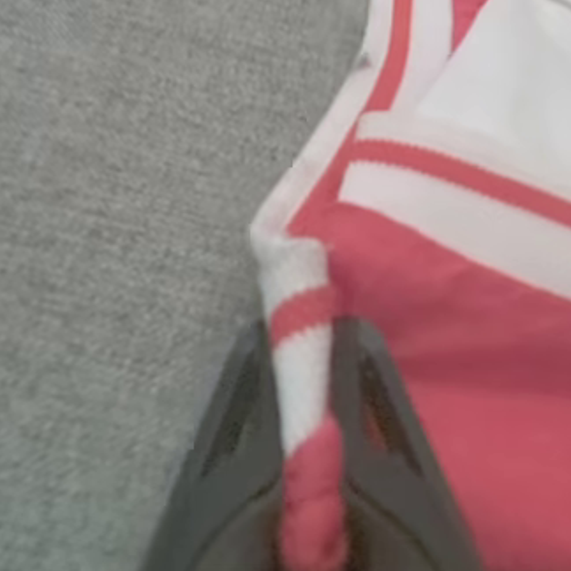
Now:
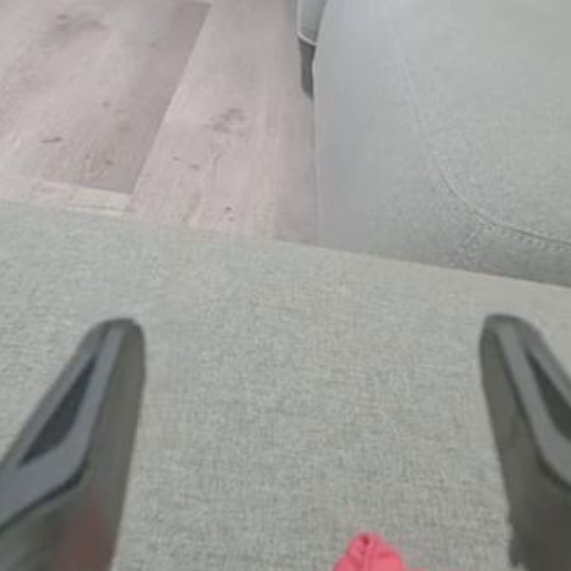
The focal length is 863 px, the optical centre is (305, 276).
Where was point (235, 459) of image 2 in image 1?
out of view
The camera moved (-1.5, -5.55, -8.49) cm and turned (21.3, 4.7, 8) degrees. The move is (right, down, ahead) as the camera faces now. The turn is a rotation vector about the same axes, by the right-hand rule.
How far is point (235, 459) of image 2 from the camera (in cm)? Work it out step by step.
In image 1: out of view, so can't triangulate
Depth ≈ 25.6 cm
